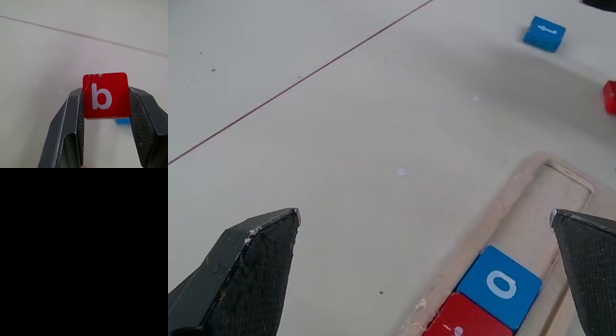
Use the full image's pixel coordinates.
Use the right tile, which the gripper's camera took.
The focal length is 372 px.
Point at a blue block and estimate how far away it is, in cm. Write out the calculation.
Position in the image: (545, 32)
Endpoints: (528, 28), (561, 41)
Size in the image = √((561 - 528)² + (41 - 28)²) = 35 px
Real size ≈ 3.0 cm
Depth = focal length · real size / size in the image = 372 · 3.0 / 35 = 31.9 cm
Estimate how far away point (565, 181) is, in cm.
22.8
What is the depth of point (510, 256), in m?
0.19
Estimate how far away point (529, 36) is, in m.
0.32
